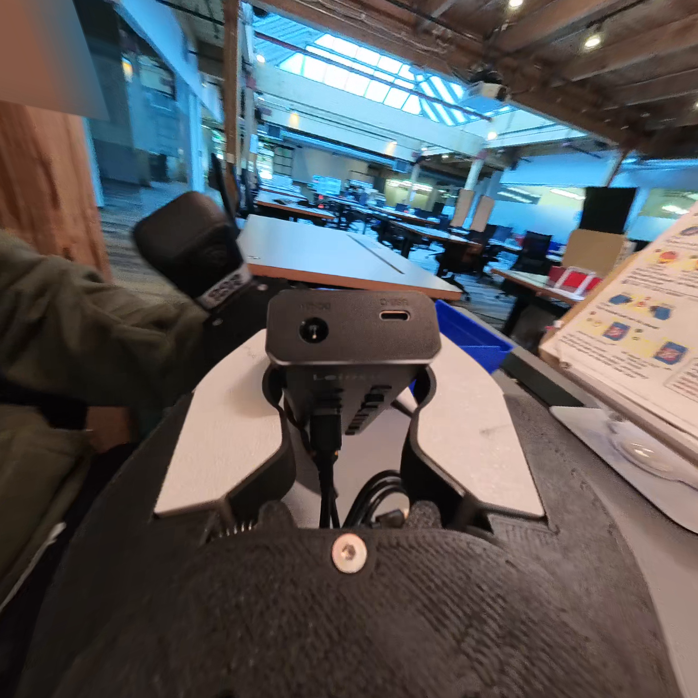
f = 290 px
Prompt: The surface at <513, 31> is further than the surface at <85, 155> by how much?
Response: 3.24 m.

Prompt: The surface at <113, 169> is further than the surface at <425, 417> by how much?
Response: 4.29 m.

Prompt: The surface at <606, 32> is further than the surface at <212, 333> by how much?
Response: 3.54 m.

Prompt: Give me the range from the camera to the surface at <532, 256>.
Response: 4.18 m.

